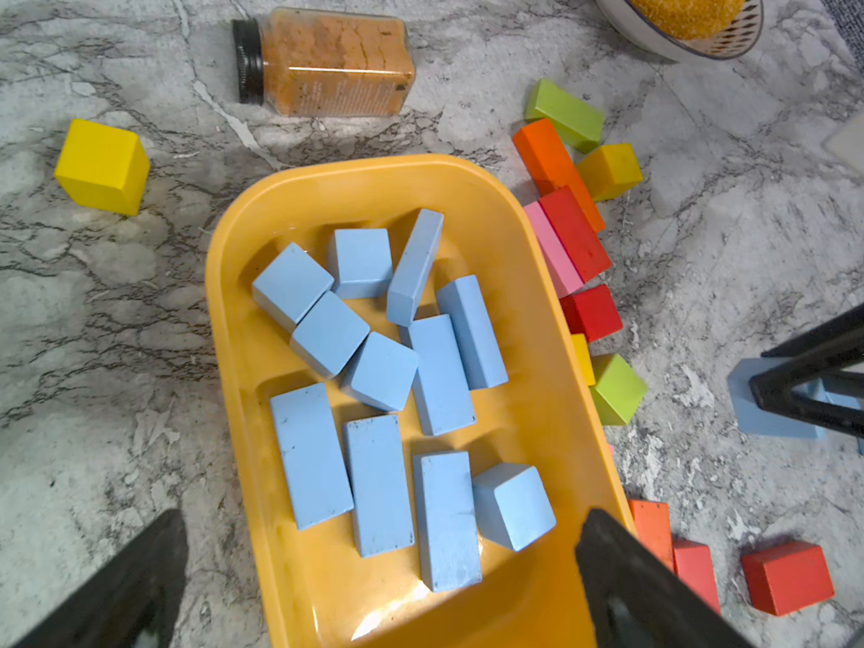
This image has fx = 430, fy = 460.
A puck slides from the red block located at (788, 575) horizontally toward the left border of the image. Will it go over the image's central vertical line?
Answer: Yes
If detections are sorted by top-left-origin y in ascending order, which comes first, the blue block located at (373, 435) or the red block located at (788, 575)?
Answer: The blue block
If the blue block located at (373, 435) were pushed straight away from the red block located at (788, 575), which way would it move from the camera's view, left or right?
Answer: Left
After a vertical flip of this frame, where would the yellow cube located at (103, 168) appear: right or left?
Answer: Left
